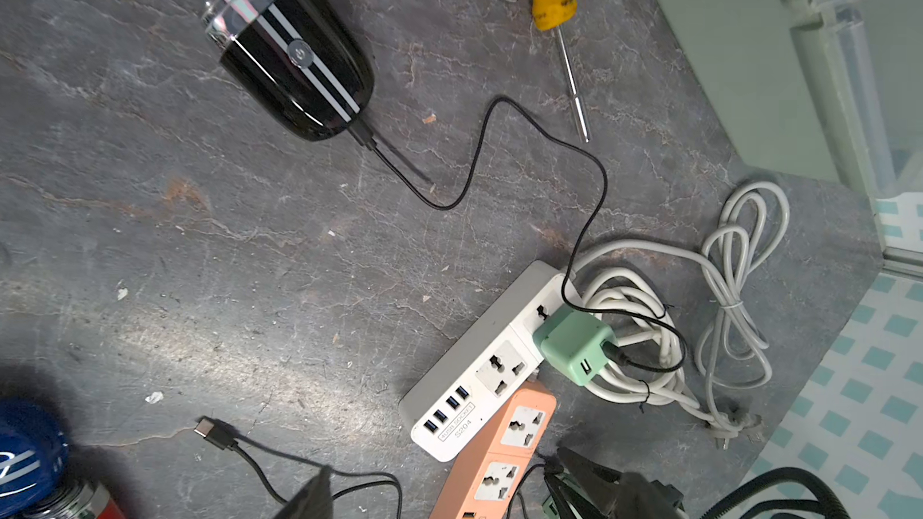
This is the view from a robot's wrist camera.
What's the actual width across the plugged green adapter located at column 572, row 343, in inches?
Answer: Roughly 2.0in.
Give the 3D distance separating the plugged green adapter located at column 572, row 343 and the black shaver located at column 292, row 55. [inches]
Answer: Roughly 8.6in.
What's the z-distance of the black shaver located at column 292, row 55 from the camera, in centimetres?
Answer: Roughly 17.3cm.
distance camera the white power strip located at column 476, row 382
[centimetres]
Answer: Roughly 27.9cm.
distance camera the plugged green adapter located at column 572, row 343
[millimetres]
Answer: Roughly 261mm.
